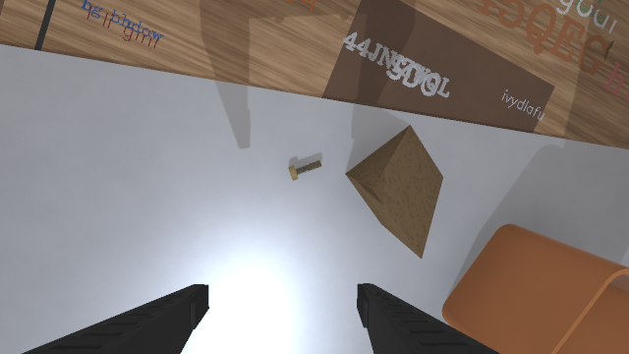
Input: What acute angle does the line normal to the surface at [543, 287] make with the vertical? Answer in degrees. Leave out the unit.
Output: 90
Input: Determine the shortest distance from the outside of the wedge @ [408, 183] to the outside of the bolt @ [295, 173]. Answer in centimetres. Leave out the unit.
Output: 1.8
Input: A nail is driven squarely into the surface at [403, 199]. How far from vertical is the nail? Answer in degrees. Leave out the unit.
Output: 45
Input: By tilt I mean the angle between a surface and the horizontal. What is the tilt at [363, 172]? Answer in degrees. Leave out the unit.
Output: 90
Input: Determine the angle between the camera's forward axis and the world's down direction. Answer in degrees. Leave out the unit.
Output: 11
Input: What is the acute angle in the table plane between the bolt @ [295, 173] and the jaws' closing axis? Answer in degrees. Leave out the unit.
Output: 19
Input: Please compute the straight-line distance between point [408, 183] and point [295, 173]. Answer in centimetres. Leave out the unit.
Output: 6.8
